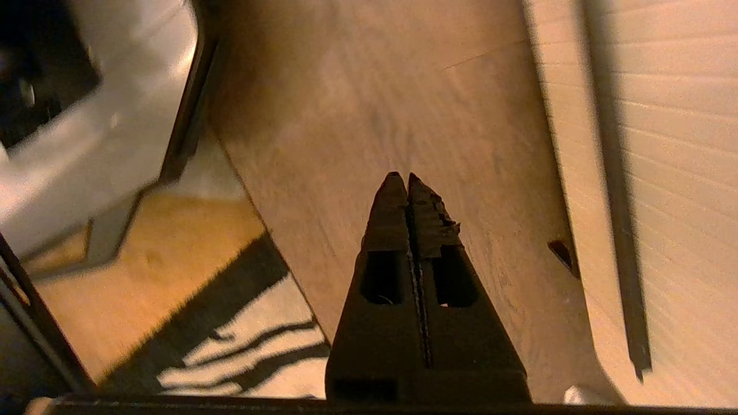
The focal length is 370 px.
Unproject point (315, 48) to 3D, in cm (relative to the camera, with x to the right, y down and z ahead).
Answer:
(-7.9, -22.5, 51.9)

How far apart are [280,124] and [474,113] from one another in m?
0.295

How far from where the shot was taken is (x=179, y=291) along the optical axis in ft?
2.188

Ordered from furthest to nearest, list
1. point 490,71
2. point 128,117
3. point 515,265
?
point 515,265
point 490,71
point 128,117

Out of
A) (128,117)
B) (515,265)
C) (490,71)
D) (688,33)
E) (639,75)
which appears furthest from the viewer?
(515,265)

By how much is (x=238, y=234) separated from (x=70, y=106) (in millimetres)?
343

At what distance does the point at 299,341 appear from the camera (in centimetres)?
70.7

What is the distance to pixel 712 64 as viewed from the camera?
189 mm

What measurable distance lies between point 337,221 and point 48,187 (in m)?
0.377

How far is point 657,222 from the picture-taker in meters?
0.285

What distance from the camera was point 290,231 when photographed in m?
0.629

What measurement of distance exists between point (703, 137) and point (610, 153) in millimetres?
98

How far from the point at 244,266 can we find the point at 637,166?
57.9cm

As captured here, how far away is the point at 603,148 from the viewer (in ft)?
1.030

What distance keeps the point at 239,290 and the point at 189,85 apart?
0.443 metres

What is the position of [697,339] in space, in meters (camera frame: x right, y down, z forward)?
(0.258, 0.104, 0.290)

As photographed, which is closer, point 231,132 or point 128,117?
point 128,117

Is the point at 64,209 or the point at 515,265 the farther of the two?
the point at 515,265

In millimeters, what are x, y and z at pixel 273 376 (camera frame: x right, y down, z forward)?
(-195, 335, 735)

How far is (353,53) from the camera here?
0.521 m

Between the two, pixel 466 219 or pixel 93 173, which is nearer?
pixel 93 173

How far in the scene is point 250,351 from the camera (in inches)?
28.08

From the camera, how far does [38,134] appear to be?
0.322 meters
